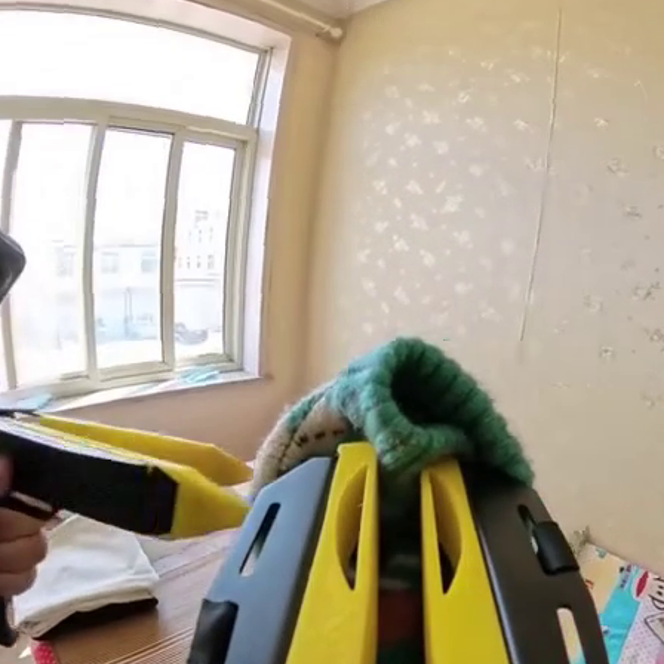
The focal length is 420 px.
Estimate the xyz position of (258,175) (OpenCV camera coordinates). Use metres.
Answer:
(-0.434, -0.915, 2.411)

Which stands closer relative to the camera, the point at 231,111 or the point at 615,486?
the point at 615,486

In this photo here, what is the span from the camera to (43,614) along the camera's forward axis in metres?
0.79

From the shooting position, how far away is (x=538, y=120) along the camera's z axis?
4.705ft

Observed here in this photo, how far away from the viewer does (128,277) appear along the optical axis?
2181 mm

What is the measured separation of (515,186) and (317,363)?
1507 millimetres

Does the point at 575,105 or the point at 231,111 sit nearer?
the point at 575,105

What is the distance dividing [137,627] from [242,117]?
8.390ft

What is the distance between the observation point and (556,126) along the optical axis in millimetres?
1380

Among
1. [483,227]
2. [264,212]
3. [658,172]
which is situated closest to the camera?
[658,172]

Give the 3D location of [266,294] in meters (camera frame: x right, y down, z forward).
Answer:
(-0.380, -0.224, 2.441)

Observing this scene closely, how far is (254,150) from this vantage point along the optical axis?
2.43m

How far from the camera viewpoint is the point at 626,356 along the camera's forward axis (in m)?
1.19

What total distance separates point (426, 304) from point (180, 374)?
1.44 meters

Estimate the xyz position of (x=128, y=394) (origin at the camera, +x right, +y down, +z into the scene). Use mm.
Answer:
(-1076, 276, 2071)

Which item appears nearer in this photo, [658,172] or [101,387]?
[658,172]

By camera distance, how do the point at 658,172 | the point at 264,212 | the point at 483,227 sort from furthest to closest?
the point at 264,212 → the point at 483,227 → the point at 658,172

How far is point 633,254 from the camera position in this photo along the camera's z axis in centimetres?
117.6

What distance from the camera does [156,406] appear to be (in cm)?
215.7

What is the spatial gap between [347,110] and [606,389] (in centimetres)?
195.1

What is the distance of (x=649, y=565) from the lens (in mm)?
1034

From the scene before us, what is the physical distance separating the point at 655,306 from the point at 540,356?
1.541ft

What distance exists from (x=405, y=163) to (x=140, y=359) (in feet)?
5.62
